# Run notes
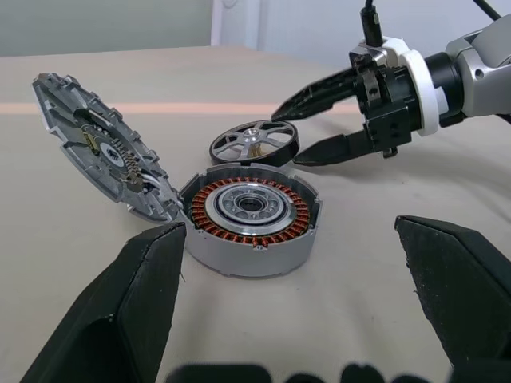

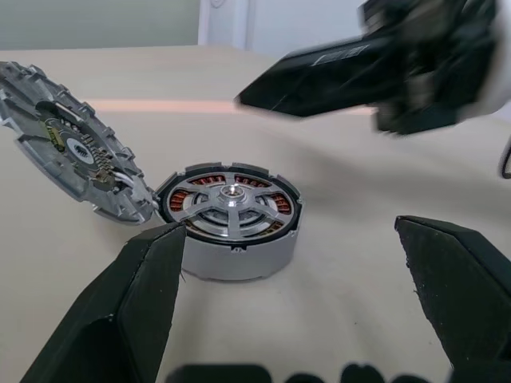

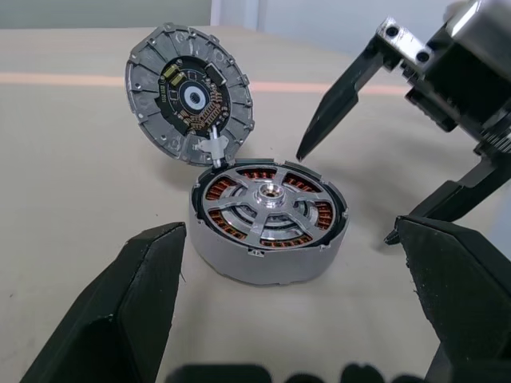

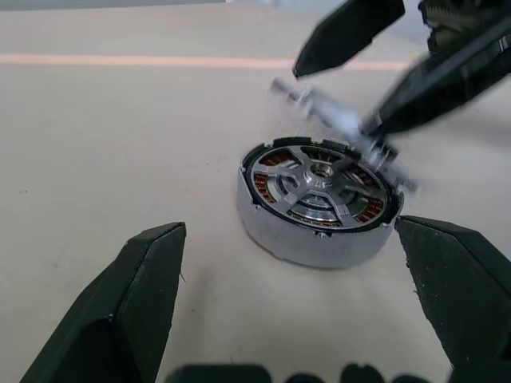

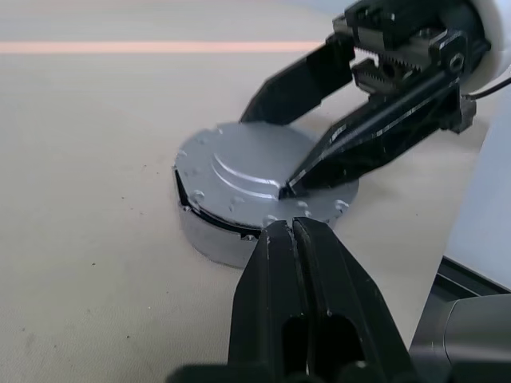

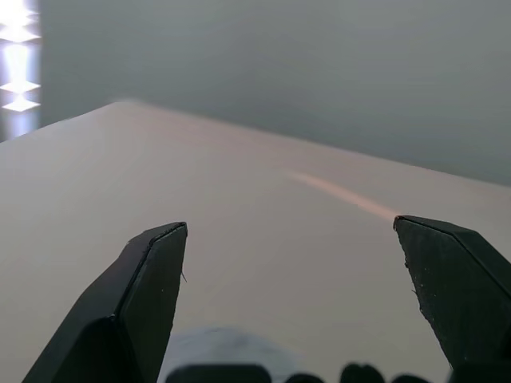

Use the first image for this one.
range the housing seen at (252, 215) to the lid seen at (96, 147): 8 cm.
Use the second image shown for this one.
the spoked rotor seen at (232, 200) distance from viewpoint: 17 cm.
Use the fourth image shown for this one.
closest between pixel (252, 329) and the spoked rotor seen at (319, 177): Pixel (252, 329).
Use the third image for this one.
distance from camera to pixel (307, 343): 14 cm.
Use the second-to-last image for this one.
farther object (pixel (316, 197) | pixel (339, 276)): Pixel (316, 197).
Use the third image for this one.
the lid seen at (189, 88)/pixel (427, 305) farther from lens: The lid seen at (189, 88).
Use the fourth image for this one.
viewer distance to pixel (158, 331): 8 cm.
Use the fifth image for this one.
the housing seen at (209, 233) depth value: 13 cm.
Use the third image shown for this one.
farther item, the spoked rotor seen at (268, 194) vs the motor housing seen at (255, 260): The spoked rotor.
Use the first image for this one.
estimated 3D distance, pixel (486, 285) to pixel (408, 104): 17 cm.
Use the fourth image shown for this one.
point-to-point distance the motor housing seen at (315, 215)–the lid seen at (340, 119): 5 cm.
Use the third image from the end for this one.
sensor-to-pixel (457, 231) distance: 8 cm.
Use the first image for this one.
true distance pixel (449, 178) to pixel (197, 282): 24 cm.
